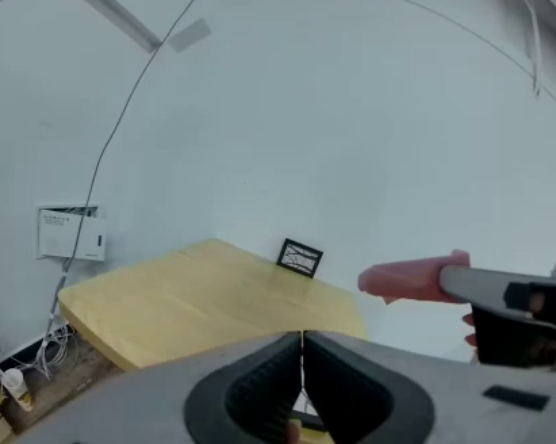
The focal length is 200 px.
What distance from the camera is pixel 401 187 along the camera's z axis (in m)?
0.67

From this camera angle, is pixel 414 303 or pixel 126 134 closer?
pixel 414 303

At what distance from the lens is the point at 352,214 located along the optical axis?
708mm

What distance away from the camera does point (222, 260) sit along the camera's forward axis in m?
0.63

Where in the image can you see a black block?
(524, 326)

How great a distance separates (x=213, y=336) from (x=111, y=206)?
3.227ft

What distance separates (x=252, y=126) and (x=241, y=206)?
1.026 feet

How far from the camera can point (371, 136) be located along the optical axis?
673 mm

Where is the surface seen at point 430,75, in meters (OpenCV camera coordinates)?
(0.611, -0.614, 0.600)

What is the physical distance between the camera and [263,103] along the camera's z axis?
2.419 feet

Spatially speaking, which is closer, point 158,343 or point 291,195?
point 158,343

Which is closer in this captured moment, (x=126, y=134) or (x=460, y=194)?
(x=460, y=194)

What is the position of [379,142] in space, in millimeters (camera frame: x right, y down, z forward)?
(368, -295, 669)

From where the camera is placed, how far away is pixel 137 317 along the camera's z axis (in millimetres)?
289

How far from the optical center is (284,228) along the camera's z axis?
0.76 m

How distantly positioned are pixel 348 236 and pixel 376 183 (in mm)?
221

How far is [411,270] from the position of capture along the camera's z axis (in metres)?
0.16

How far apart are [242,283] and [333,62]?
0.87 metres
